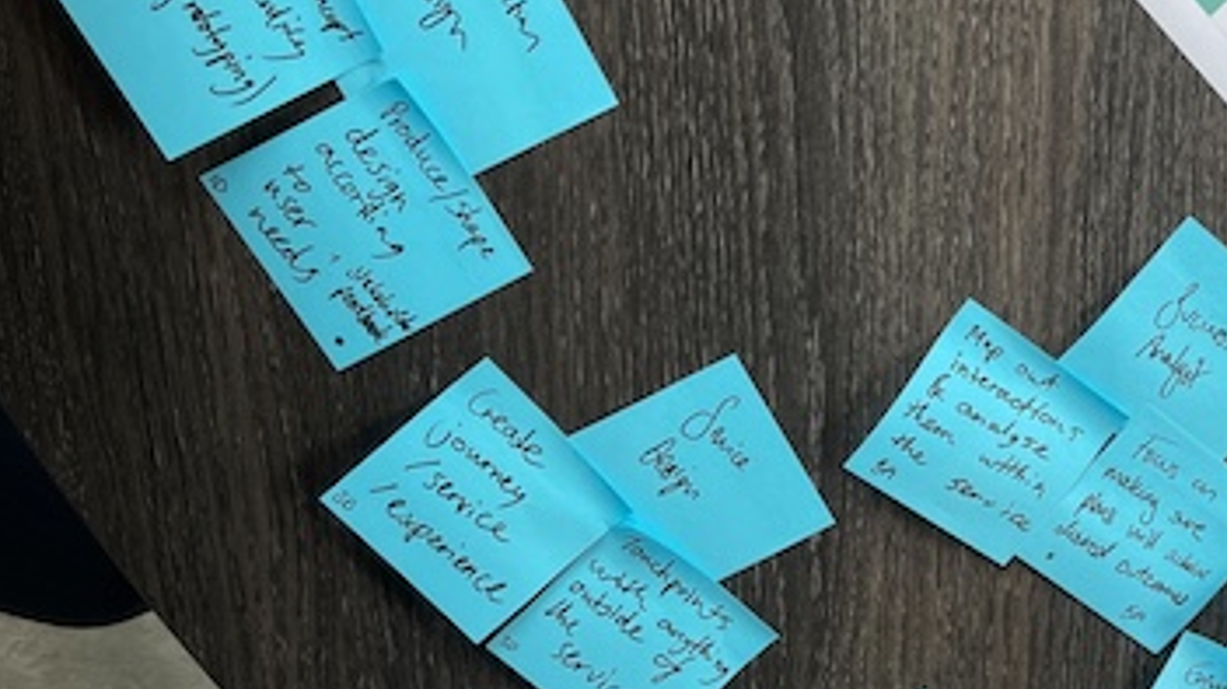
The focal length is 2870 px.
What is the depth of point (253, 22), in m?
0.943
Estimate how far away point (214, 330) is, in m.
0.975
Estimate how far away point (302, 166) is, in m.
0.961
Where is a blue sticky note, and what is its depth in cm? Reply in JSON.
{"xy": [365, 222], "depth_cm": 96.7}
